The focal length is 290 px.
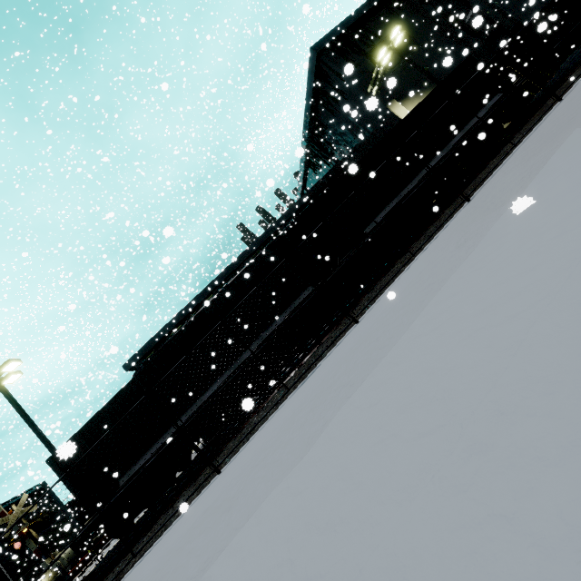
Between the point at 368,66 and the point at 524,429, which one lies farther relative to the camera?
the point at 368,66

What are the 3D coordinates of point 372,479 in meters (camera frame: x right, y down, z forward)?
(0.32, 0.74, 1.14)

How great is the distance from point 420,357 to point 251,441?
16.6 feet

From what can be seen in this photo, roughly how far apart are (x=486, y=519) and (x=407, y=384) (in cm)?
91

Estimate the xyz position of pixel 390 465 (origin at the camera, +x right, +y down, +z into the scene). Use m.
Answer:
(0.39, 0.67, 1.12)

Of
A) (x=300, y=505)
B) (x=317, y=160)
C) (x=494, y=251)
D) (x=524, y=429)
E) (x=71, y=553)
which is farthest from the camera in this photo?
(x=317, y=160)

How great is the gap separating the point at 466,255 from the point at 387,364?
9.29ft

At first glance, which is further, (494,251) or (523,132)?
(523,132)

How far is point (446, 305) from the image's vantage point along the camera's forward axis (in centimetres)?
200

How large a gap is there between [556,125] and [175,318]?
28.6m

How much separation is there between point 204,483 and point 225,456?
2.00ft

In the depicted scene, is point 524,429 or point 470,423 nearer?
point 524,429

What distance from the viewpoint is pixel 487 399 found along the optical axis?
961 millimetres

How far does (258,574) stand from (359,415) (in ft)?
2.92

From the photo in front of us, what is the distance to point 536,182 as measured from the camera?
259 centimetres

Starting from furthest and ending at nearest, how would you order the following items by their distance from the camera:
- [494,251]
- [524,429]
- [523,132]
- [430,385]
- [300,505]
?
[523,132] > [494,251] > [300,505] > [430,385] > [524,429]

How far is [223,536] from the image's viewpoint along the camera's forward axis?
128 inches

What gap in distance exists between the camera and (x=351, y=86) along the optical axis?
78.1 ft

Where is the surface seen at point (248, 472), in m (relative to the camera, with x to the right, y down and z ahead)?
(-0.56, 2.42, 3.86)

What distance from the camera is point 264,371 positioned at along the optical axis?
18250mm

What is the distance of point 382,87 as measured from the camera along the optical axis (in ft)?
77.9

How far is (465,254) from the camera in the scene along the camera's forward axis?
13.3 feet

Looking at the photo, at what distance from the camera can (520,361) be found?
98 centimetres
